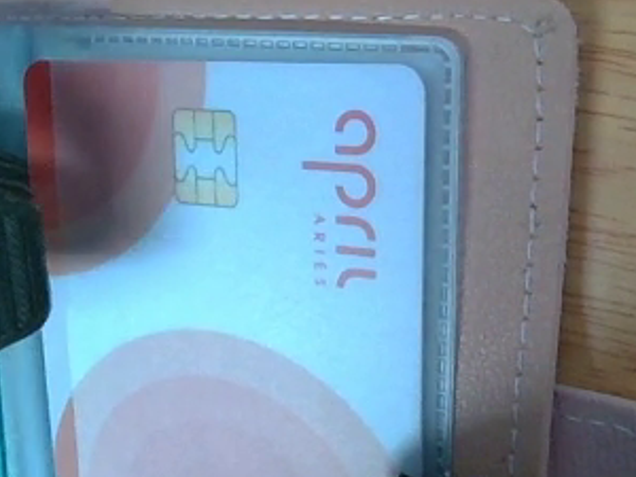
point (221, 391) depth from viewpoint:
103 millimetres
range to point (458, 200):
85 millimetres
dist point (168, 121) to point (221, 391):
33 millimetres
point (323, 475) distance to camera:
99 millimetres
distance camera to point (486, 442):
89 millimetres
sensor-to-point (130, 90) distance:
101 millimetres
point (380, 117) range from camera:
86 millimetres
